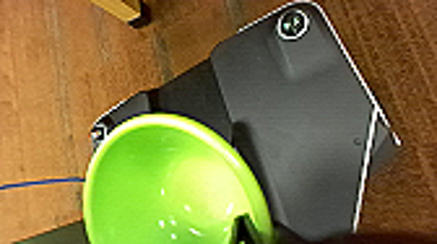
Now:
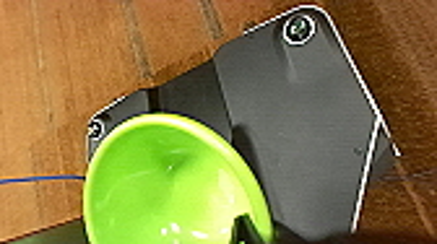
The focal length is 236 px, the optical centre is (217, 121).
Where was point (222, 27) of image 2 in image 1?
hidden
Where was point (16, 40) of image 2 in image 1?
[35, 52]
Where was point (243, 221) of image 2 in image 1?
on the gripper
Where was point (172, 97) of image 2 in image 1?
on the gripper
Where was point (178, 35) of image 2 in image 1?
hidden
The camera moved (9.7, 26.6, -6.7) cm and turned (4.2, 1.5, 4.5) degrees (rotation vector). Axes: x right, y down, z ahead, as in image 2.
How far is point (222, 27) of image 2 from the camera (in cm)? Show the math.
In image 1: hidden, so can't triangulate
Depth by eye: about 82.4 cm
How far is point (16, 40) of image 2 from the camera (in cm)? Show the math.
In image 1: (35, 52)
Lens distortion: small
Corrected for the turn = (35, 52) rotated by (-4.2, -1.5, -4.5) degrees = (24, 84)
Parallax in y = 84 - 40 = 44 px
Pixels from centre = 84 - 121 = -37 px
Depth = (focal length * move down - pixels from centre * move ahead) / parallax = (236 * 26.6 - (-37) * (-6.7)) / 44 = (6277.6 - 247.9) / 44 = 6029.7 / 44 = 137.0 cm
